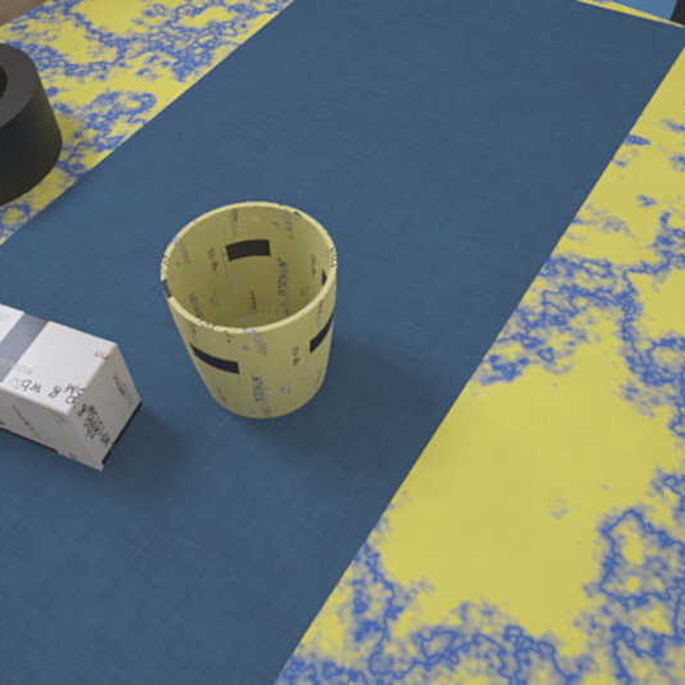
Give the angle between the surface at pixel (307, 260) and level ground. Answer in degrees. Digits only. 86
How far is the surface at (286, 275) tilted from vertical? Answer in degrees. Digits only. 5
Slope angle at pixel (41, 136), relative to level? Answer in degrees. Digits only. 90
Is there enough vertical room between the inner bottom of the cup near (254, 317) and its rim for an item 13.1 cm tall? No
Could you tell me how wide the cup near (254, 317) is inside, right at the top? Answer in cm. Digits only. 6.9
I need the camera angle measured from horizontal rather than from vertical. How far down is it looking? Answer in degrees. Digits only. 54
